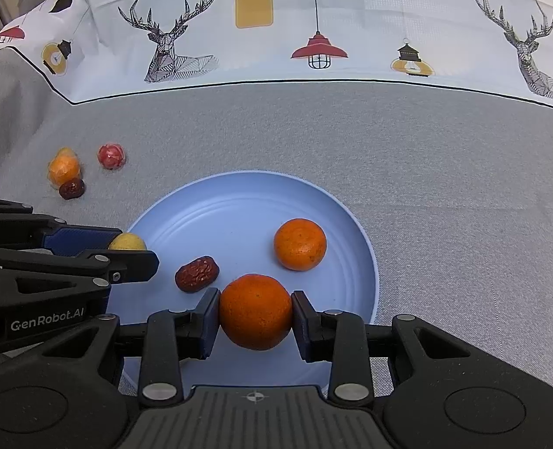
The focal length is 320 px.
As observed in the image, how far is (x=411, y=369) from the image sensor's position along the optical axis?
0.066m

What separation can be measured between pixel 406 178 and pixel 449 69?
0.254m

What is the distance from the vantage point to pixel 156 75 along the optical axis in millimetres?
460

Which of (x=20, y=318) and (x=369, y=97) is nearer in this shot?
(x=20, y=318)

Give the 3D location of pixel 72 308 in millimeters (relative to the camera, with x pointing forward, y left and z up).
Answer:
(103, 76, -32)

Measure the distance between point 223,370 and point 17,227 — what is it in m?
0.156

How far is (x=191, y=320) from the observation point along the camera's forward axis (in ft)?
0.343

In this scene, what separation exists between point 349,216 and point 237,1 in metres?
0.420

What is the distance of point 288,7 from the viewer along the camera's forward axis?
1.413 feet

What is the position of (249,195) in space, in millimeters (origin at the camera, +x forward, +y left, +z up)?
(279, 23, 25)

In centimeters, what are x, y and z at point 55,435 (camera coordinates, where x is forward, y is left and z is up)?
(3.7, 3.7, -3.6)

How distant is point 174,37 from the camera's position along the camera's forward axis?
0.470m

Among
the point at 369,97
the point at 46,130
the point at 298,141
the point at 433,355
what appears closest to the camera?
the point at 433,355

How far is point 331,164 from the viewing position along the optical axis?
12.32 inches

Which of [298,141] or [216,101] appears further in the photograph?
[216,101]

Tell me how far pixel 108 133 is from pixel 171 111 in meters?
0.092

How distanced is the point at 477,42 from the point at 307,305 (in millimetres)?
527

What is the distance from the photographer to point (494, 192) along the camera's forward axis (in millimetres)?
271

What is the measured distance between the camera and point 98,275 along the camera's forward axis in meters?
0.135

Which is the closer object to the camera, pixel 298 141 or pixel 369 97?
pixel 298 141

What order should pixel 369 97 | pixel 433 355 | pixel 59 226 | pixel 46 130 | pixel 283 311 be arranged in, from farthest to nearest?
1. pixel 46 130
2. pixel 369 97
3. pixel 59 226
4. pixel 283 311
5. pixel 433 355

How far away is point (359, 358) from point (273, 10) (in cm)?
51.7

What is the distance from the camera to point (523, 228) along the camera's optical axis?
24.2 cm
